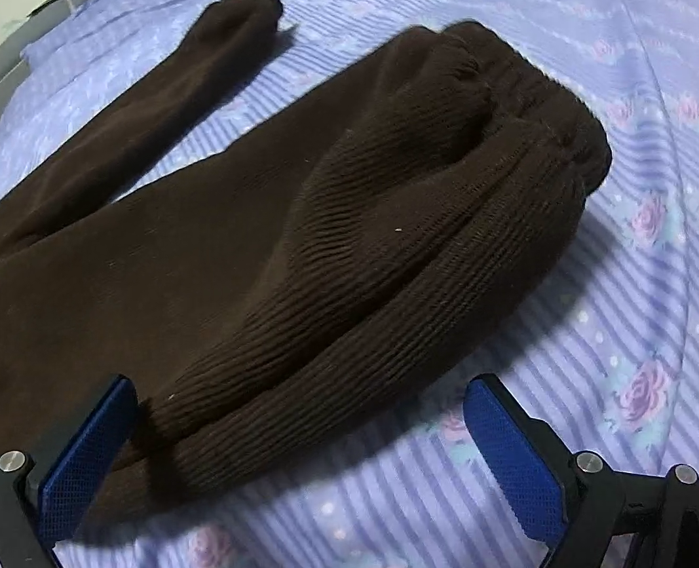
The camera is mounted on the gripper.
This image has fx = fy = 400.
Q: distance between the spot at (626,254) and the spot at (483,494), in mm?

Approximately 98 mm

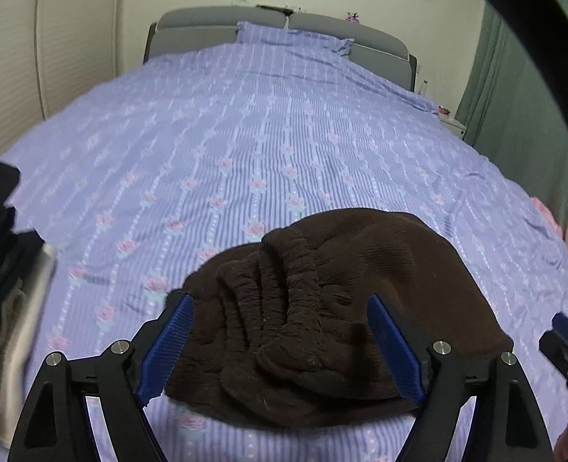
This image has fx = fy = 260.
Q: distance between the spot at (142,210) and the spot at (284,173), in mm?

Approximately 230 mm

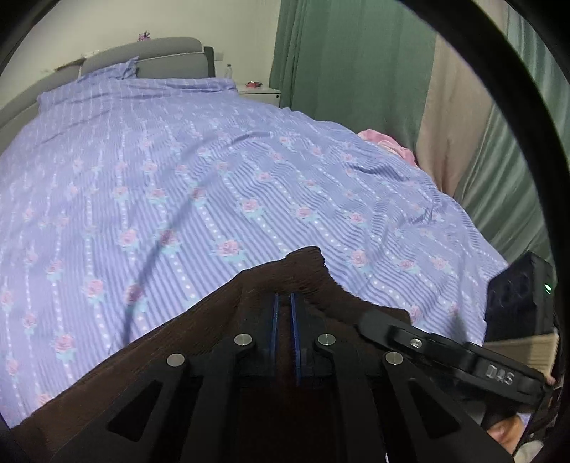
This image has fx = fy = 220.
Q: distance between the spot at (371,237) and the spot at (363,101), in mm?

Approximately 1111 mm

